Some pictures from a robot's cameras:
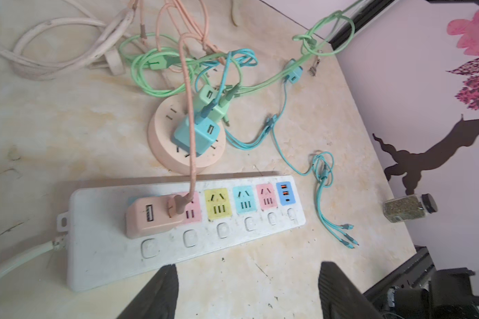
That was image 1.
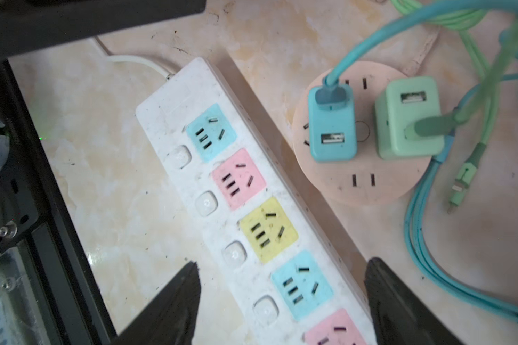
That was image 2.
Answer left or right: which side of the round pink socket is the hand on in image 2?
left
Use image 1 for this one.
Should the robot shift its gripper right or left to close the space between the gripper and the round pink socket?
left
